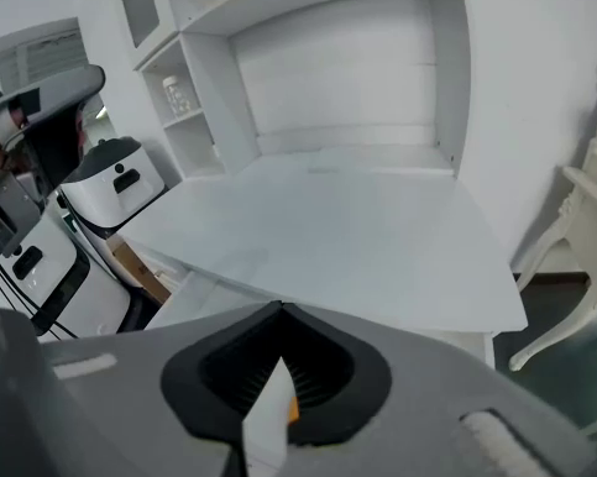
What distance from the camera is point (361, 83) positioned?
459 millimetres

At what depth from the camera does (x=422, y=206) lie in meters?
0.34

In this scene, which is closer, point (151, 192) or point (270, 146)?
point (270, 146)

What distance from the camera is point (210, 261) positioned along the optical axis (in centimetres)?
33.4

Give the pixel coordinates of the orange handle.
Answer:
[293, 408]

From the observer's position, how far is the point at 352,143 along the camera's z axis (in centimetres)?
60.0

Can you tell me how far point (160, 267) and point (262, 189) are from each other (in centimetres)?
40.2

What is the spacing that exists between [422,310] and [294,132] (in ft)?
2.20

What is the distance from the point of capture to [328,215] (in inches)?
14.79

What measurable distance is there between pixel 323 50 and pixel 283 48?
0.447 feet

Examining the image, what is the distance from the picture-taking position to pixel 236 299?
1.347 ft

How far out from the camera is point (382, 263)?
273 mm

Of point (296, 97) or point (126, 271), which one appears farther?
point (126, 271)

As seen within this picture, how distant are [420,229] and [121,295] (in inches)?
59.05

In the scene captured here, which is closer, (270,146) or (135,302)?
(270,146)

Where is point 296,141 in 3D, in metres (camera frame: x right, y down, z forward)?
(-0.005, -0.373, 0.661)

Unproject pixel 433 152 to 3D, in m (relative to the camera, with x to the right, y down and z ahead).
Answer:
(0.414, -0.246, 0.468)

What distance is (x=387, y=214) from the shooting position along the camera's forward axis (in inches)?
13.56
